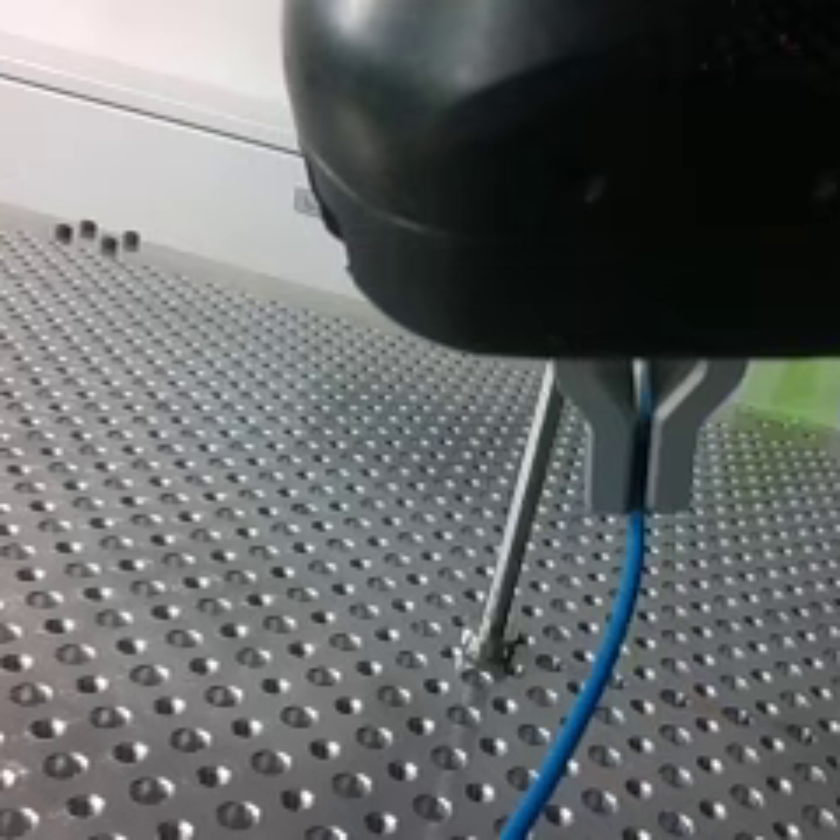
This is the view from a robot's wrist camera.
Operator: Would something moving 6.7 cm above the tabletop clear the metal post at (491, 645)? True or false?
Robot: False.
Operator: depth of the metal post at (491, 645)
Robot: 32.2 cm.
